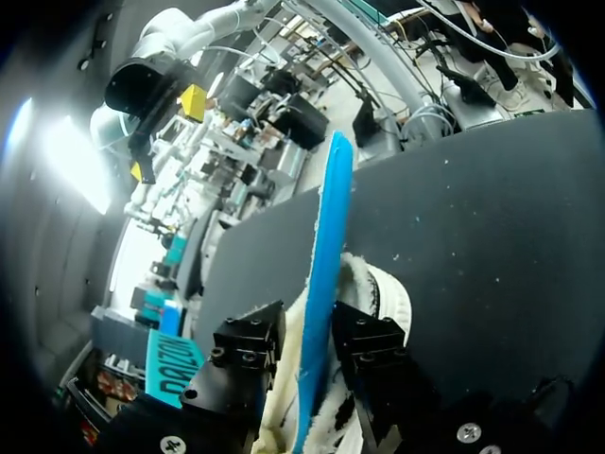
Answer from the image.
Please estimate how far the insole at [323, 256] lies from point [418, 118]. 98.2 cm
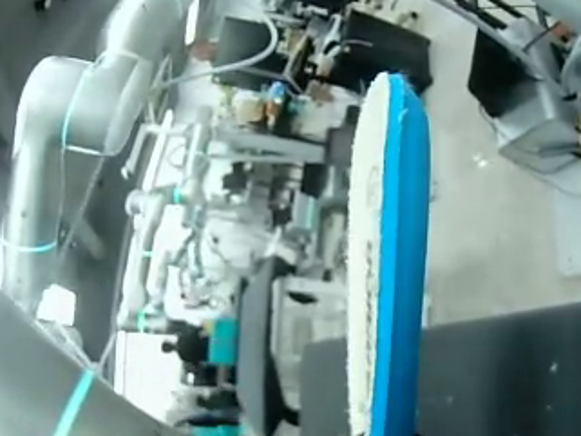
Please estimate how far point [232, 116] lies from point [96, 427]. 231.4 cm
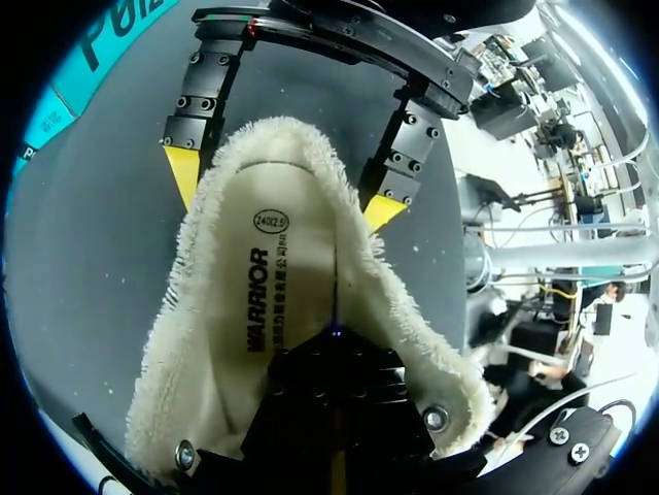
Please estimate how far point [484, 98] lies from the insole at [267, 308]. 226.0 cm
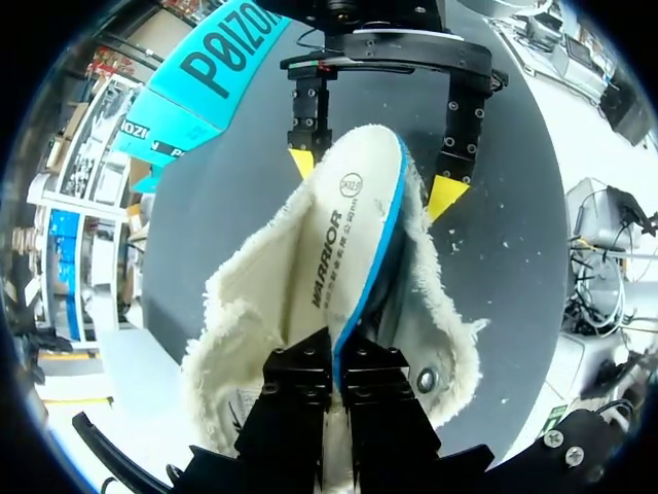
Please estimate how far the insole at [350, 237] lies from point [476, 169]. 11.9 cm
